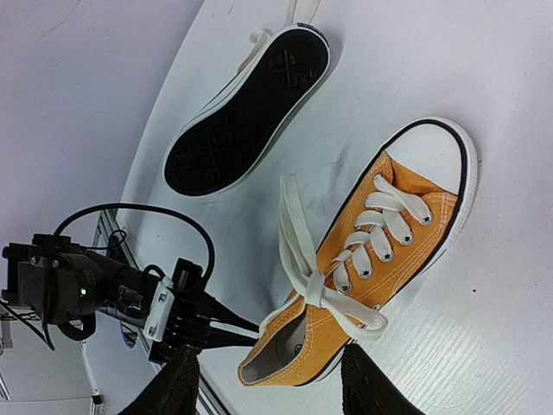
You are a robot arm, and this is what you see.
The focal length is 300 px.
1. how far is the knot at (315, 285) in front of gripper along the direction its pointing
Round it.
Roughly 7 centimetres.
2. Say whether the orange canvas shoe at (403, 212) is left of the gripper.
no
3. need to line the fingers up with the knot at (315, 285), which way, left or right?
It's right for the knot at (315, 285).
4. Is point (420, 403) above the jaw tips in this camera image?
No.
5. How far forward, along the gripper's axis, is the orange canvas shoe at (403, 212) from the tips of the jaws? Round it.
Close to 9 centimetres.
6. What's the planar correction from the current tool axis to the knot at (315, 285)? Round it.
You'd move 3 centimetres right and 3 centimetres down.
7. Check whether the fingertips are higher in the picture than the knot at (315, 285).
No.
